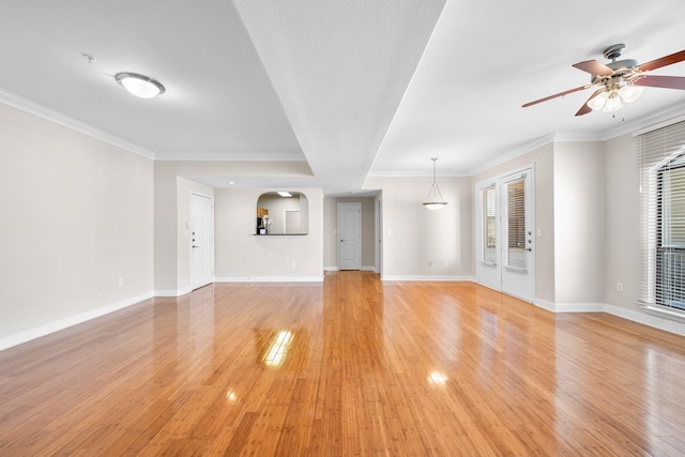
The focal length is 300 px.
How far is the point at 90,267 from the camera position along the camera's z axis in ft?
13.4

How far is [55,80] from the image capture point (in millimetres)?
2857

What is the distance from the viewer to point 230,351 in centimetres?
296

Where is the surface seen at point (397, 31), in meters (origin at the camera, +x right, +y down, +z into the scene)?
(0.30, -1.07, 1.62)

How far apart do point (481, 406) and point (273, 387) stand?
1.47m

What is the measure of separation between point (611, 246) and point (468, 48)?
3.87 metres

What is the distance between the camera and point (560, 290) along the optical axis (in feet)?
14.5

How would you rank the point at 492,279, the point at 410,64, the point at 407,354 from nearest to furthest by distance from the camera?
the point at 410,64 < the point at 407,354 < the point at 492,279

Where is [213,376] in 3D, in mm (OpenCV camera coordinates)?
(-1055, 1208, 2457)

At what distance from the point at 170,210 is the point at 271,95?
3.57 metres

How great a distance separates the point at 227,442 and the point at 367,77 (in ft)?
8.00

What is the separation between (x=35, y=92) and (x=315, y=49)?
3265 mm

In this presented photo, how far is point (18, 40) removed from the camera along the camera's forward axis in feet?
7.32

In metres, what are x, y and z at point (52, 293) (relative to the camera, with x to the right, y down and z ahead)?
(-3.43, 0.77, 3.56)

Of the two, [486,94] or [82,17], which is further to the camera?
[486,94]

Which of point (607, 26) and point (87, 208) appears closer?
point (607, 26)

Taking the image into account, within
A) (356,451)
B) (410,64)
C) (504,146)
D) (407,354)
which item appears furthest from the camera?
(504,146)

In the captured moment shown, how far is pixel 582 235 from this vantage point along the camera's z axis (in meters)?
4.43

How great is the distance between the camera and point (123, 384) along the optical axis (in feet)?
7.68

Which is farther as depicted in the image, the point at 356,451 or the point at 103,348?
the point at 103,348

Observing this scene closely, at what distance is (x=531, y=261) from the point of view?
4.94 meters

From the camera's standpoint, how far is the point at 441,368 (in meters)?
2.58

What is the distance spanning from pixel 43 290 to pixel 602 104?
233 inches
